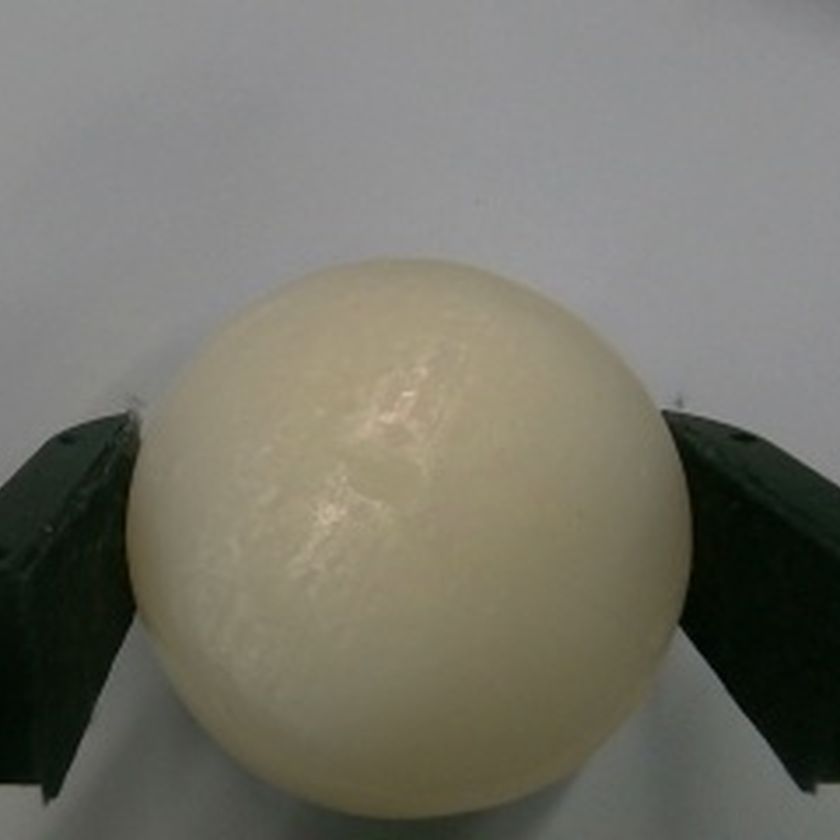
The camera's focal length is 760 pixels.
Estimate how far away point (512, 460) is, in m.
0.075
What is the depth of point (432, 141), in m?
0.146
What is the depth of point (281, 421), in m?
0.078
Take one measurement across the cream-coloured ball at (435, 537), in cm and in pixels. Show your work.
Actual size ≈ 6.0 cm
Endpoints: (131, 537), (687, 537)
Size in the image = 687 - 131 = 556 px
